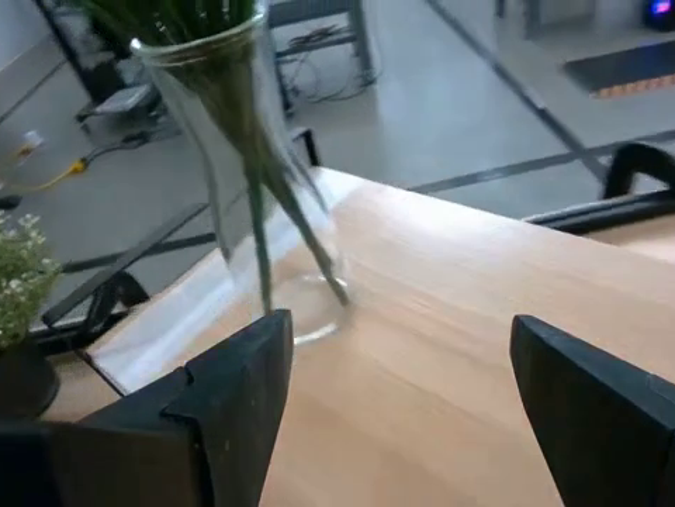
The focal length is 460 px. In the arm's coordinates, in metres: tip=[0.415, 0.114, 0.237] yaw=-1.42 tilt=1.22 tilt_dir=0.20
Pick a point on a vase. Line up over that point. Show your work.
Vase: at (245, 168)
Spot straight below the gripper: (421, 490)
Offset right in the picture ≈ -0.056 m
Offset up in the picture ≈ 0.079 m
Picture right, in the arm's axes = (cos(yaw), sin(yaw)) = (cos(-1.42), sin(-1.42)) = (0.150, -0.989)
Picture up, in the arm's axes = (-sin(yaw), cos(yaw)) = (0.989, 0.150)
Move = offset right × picture right + offset up × picture up = -0.056 × (0.150, -0.989) + 0.079 × (0.989, 0.150) = (0.070, 0.067) m
New position = tip + move = (0.415, 0.114) + (0.070, 0.067) = (0.485, 0.181) m
Length of the move = √(0.070² + 0.067²) = 0.097 m
Lined up before moving (within 0.02 m)? 0.097 ≥ 0.02, so no
